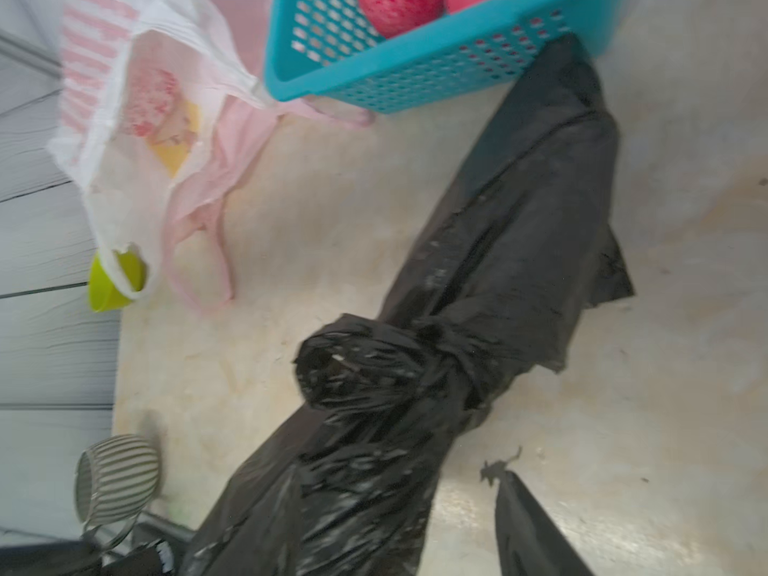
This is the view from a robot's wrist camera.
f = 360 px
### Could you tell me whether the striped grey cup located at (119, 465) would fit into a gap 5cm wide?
nope

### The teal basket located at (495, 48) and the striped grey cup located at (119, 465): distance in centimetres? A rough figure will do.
59cm

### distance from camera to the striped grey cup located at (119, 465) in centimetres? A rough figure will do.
45cm

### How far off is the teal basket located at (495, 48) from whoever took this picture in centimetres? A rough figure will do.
21cm

